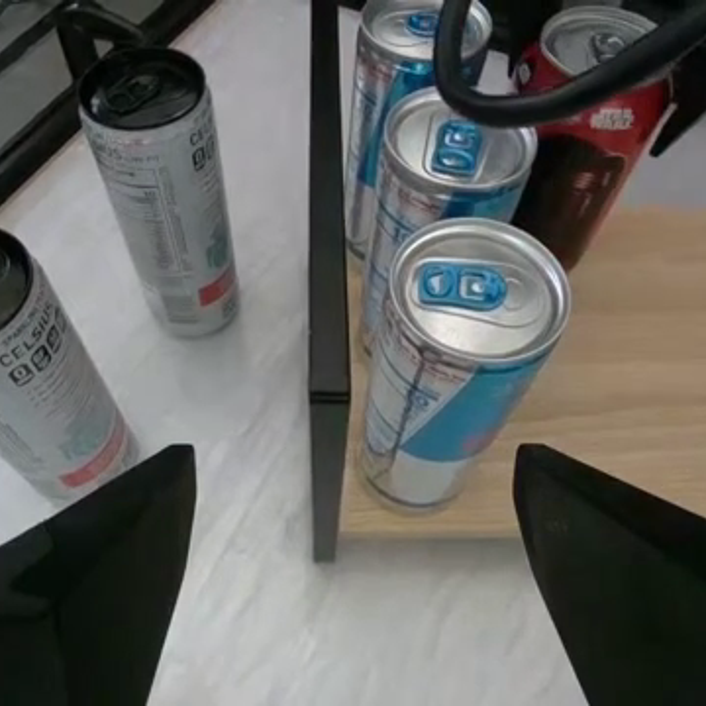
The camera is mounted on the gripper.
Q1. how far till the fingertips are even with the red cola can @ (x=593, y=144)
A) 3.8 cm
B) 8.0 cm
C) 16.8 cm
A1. C) 16.8 cm

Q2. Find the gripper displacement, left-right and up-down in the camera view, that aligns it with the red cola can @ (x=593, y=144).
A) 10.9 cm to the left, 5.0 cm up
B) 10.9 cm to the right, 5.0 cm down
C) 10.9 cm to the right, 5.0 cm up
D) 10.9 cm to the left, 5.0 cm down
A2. C) 10.9 cm to the right, 5.0 cm up

